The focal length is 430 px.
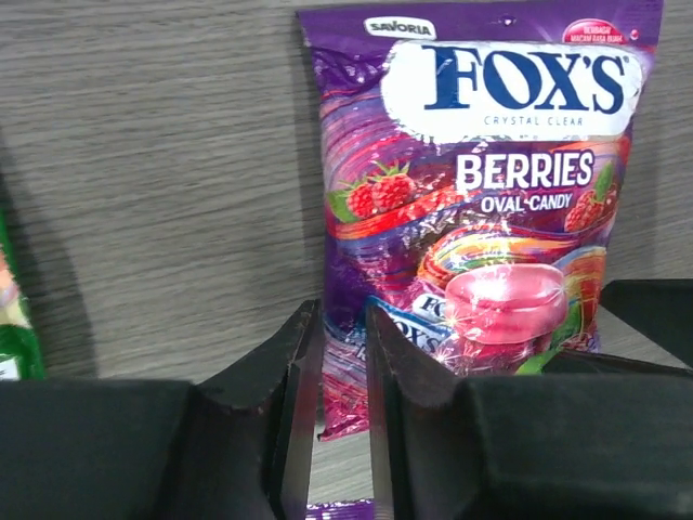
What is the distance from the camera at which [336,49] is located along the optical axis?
0.125m

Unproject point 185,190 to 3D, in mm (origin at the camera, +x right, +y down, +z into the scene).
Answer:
(-54, -24, 141)

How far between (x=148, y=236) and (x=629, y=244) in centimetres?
20.7

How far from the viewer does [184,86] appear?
0.437 ft

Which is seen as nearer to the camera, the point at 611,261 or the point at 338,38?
the point at 338,38

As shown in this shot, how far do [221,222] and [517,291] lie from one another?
105mm

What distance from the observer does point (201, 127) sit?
0.451 feet

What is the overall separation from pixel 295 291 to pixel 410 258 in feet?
0.153

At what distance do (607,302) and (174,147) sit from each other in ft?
0.621

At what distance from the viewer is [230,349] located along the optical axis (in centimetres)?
15.8

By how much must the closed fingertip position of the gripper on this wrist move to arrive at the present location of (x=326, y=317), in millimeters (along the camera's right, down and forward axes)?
(-5, 3, 4)

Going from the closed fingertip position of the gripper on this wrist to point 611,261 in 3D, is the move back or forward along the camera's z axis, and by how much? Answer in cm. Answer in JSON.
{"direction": "forward", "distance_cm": 4.8}

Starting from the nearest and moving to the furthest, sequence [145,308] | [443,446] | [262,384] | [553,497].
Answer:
[553,497] → [443,446] → [262,384] → [145,308]

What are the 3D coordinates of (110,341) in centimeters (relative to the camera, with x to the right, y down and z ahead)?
(-8.2, 2.8, 14.6)

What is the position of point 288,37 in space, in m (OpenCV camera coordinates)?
(-0.019, -0.073, 0.138)

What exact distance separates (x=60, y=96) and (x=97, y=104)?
0.40 inches

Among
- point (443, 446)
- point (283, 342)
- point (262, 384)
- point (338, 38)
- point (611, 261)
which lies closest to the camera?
point (443, 446)

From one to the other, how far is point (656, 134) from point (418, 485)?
19.8cm

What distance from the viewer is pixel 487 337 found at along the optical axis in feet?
0.499

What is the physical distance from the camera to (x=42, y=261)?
0.134 meters

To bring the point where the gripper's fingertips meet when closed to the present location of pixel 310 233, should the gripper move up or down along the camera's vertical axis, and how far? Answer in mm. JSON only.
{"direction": "up", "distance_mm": 27}

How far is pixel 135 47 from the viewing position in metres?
0.127

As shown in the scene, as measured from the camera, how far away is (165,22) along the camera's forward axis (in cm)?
12.8

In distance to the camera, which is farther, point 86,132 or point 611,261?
point 611,261

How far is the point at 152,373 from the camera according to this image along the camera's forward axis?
0.499 feet

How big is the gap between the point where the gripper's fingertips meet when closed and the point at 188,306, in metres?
0.054
